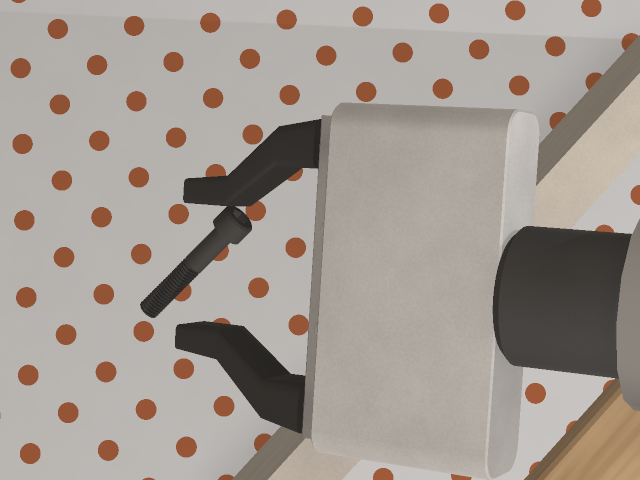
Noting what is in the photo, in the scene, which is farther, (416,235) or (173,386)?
(173,386)

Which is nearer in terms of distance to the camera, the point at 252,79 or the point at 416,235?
the point at 416,235

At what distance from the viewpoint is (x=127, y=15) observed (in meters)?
1.372

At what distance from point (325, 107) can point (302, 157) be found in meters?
0.882

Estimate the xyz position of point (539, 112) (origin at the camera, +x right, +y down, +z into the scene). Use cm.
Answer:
(20.8, -12.1, 136.4)

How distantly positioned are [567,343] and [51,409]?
38.06 inches

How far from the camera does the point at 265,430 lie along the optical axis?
4.397 ft

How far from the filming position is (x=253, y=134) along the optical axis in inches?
53.64

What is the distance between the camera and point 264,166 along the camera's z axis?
19.54 inches

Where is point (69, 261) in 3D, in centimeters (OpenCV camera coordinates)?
(-23.5, 2.0, 135.3)

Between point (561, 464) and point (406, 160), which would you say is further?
point (561, 464)

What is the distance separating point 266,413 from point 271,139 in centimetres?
9.4

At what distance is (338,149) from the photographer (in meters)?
0.479

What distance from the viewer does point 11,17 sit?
137.2cm

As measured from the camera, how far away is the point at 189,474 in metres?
1.337

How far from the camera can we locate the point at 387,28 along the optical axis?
53.96 inches

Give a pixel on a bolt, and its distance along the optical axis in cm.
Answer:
[223, 234], 51.1 cm

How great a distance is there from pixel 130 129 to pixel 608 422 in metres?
0.817
